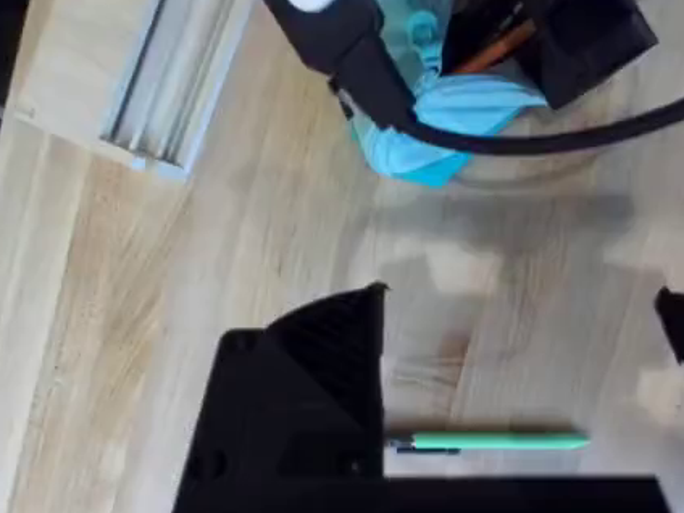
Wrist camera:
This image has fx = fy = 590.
### Which is closer to where the photo was taken from, the green pen at column 487, row 441 or point column 484, row 92?
point column 484, row 92

### Let me know the depth of point column 325, row 229. Report lengths in centimeters.
42.9

### Report the depth value at the aluminium rail at column 165, row 60. Report lengths in centimeters.
42.7

